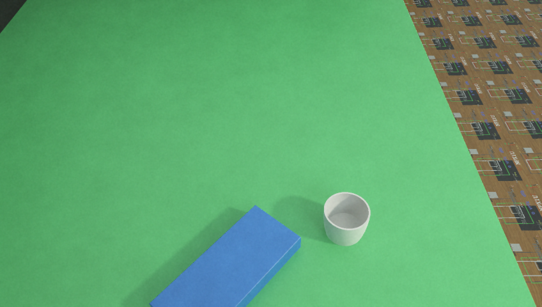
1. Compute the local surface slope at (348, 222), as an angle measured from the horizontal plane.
About 0 degrees.
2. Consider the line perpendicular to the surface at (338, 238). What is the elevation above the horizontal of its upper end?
About 7 degrees.
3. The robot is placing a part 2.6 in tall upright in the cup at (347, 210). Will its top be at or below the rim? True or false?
False.
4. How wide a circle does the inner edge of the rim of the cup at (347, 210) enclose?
About 2.1 in.
